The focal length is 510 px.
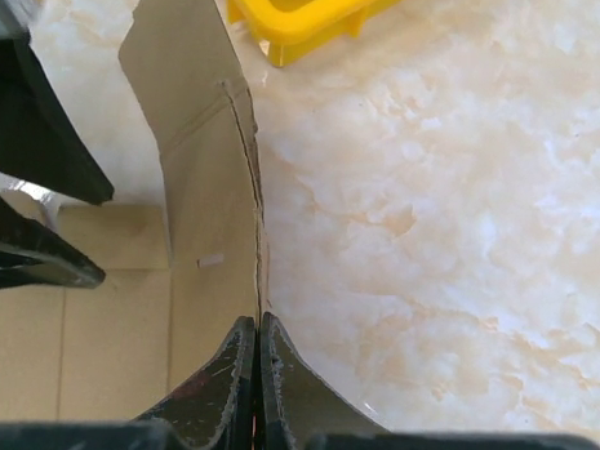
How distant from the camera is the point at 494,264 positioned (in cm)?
30.2

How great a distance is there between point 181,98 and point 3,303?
0.485 feet

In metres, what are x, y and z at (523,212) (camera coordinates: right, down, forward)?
(0.134, -0.007, 0.311)

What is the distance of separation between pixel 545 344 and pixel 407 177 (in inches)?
4.95

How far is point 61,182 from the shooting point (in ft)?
0.73

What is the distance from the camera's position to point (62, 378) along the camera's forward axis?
0.26 meters

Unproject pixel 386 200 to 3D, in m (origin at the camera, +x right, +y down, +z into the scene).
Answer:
(0.051, -0.014, 0.303)

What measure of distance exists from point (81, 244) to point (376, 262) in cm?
16.6

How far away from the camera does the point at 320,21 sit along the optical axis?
25.5 centimetres

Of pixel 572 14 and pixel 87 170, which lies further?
pixel 572 14

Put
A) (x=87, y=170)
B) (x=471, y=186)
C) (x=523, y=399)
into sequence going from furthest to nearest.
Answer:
(x=471, y=186), (x=523, y=399), (x=87, y=170)

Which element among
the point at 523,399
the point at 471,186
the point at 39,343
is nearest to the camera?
the point at 39,343

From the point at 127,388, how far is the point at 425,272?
7.05 inches

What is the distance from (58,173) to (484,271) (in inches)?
9.23

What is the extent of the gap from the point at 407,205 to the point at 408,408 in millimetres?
116

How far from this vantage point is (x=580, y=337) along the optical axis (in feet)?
0.98

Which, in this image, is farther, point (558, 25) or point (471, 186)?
point (558, 25)

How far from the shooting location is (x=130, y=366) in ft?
0.87

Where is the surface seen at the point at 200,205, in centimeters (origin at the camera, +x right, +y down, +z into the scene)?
(-4.9, -0.9, 25.0)

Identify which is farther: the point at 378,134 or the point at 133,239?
the point at 378,134

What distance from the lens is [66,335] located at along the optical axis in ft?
0.87

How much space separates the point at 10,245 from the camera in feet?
0.53

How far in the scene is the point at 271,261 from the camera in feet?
0.94
